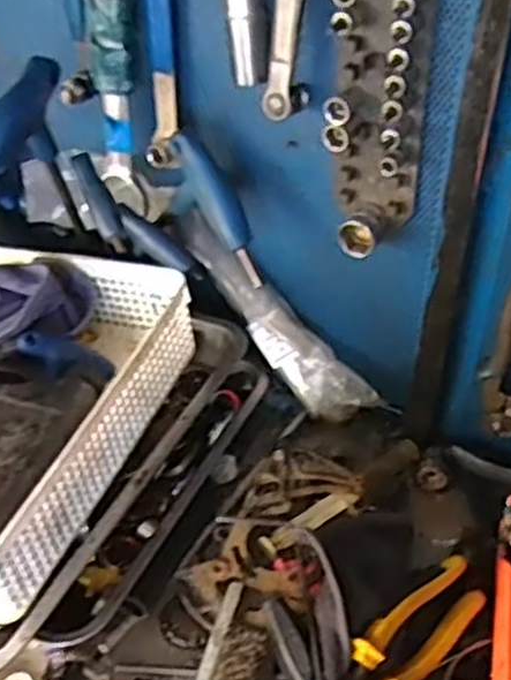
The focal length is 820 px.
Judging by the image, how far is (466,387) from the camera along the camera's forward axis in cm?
74.9

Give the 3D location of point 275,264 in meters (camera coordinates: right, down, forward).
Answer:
(0.019, -0.071, 0.789)

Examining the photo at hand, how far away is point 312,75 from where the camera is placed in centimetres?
65.0

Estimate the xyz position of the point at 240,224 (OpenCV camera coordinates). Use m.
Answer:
(-0.012, -0.095, 0.689)

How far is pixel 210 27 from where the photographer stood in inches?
26.29

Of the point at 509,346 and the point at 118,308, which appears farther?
the point at 118,308

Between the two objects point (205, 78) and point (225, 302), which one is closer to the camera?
point (205, 78)

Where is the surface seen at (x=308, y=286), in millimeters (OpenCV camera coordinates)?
(50, -50, 781)

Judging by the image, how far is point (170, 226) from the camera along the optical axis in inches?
30.36

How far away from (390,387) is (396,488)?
0.10 metres

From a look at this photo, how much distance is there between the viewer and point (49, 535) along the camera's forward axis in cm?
59.3

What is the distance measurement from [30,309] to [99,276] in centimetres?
8.2

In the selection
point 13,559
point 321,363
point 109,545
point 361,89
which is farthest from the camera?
point 321,363

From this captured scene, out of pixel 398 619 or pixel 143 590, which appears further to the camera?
pixel 143 590

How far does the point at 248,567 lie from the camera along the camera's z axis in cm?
67.9

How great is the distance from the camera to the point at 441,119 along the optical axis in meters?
0.61

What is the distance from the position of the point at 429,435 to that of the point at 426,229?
22.3 centimetres

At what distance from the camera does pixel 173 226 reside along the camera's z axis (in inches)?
30.33

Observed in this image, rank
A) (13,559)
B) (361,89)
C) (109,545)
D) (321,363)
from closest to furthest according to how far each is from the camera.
(13,559) → (361,89) → (109,545) → (321,363)

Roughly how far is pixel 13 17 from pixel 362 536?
0.56 m

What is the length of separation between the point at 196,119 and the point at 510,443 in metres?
0.41

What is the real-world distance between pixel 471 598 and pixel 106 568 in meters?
0.30

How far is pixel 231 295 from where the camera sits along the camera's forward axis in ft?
2.57
